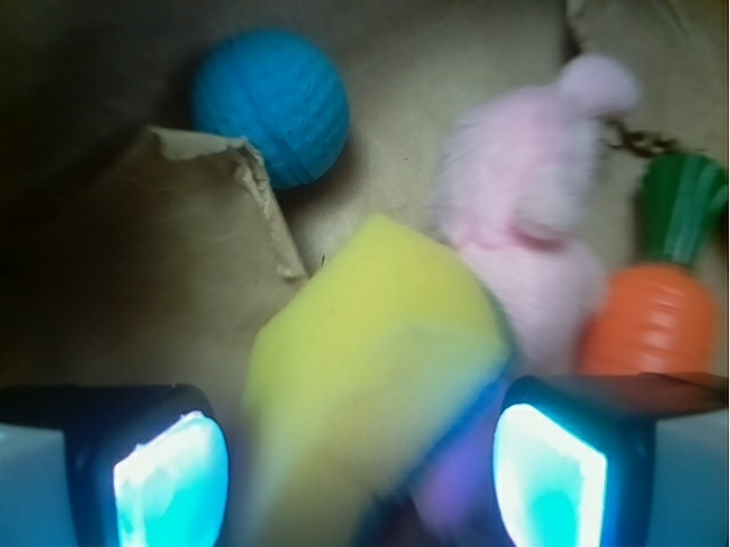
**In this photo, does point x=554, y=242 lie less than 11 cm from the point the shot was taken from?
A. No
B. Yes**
B

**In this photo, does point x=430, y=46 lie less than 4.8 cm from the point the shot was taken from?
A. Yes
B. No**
B

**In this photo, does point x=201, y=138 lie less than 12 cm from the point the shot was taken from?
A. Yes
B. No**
A

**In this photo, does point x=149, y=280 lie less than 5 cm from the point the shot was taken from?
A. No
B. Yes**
A

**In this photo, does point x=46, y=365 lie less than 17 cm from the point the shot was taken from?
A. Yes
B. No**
A

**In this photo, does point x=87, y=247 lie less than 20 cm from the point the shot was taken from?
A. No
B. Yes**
B

